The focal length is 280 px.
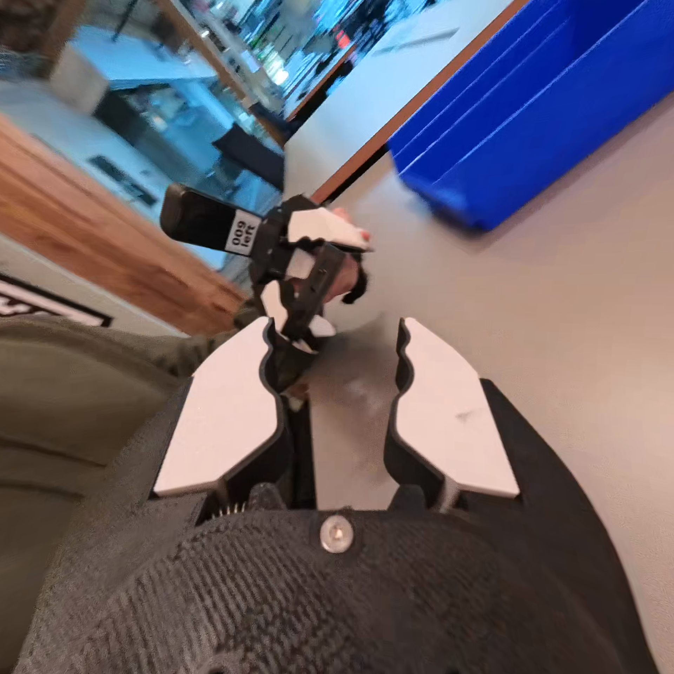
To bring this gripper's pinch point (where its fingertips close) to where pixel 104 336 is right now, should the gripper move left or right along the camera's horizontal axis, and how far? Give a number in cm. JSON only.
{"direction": "left", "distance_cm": 31.6}

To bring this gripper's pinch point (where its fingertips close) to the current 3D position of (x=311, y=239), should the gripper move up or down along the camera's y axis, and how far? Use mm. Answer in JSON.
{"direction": "up", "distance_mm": 63}

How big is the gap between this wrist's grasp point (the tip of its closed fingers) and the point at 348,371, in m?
0.234

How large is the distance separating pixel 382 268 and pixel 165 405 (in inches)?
15.92

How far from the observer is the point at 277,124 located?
2.620 m

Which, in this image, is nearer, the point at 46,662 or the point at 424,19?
the point at 46,662

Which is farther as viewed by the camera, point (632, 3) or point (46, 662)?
point (632, 3)

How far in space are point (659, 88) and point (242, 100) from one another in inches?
211.48

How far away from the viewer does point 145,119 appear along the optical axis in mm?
4373

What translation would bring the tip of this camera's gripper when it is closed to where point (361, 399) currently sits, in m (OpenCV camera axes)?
(0.029, 0.081, 0.189)

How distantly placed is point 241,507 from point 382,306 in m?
0.351

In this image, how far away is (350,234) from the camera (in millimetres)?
183

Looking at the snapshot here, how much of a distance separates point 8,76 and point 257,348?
5773mm

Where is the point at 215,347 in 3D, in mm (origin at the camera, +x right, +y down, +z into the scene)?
(-185, 15, 431)

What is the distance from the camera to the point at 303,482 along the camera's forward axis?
35.0 centimetres

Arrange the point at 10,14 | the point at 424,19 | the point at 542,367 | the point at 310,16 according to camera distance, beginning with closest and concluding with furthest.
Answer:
the point at 542,367
the point at 424,19
the point at 10,14
the point at 310,16

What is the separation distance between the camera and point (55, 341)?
0.341 metres

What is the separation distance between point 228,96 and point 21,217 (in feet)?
18.778

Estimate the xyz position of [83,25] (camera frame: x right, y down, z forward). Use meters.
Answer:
(-3.474, -4.256, 3.868)

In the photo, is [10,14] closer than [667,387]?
No

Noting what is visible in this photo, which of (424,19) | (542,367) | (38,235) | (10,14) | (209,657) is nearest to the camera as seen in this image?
(209,657)

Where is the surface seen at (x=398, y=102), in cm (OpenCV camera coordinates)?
(14.8, -56.2, 67.8)

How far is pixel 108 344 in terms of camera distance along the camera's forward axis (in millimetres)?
371

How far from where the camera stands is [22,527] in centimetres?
22.1

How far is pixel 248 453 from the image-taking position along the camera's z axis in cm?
6.8

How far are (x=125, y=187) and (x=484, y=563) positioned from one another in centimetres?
530.8

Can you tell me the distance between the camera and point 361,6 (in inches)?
161.54
